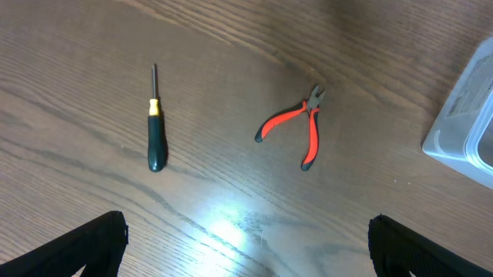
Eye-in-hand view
what is distance of the screwdriver to the camera
[a] 49.6 centimetres
[b] 33.5 centimetres
-> [b]
What left-right shift would put the TCP in line with the pliers?
[a] 8.0 centimetres to the right
[b] 8.0 centimetres to the left
-> [a]
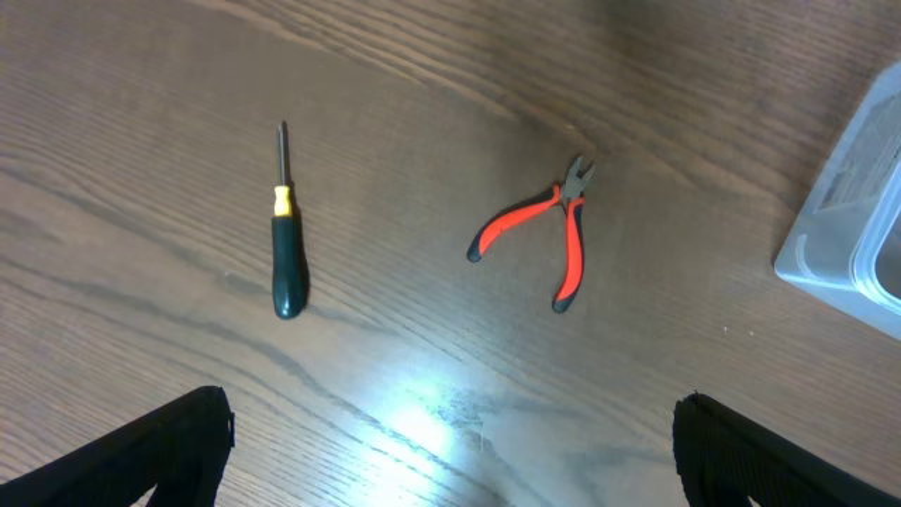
what is distance of the container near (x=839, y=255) to the camera
[a] 24.7 centimetres
[b] 10.6 centimetres
[c] 16.2 centimetres
[d] 7.0 centimetres
-> [a]
What left-right shift would put the TCP in line with the pliers?
[a] 8.0 centimetres to the right
[b] 8.0 centimetres to the left
-> [a]
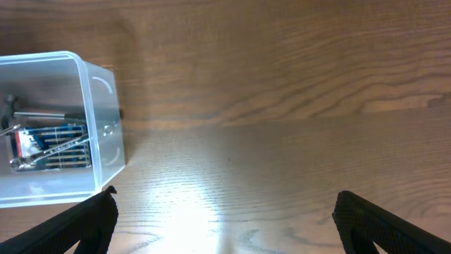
what is distance of the container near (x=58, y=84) to the camera
[a] 19.8 centimetres
[b] 37.0 centimetres
[c] 10.6 centimetres
-> [b]
What left-right shift would put the TCP in line with the container?
[a] 27.1 centimetres to the left
[b] 27.1 centimetres to the right
-> [a]
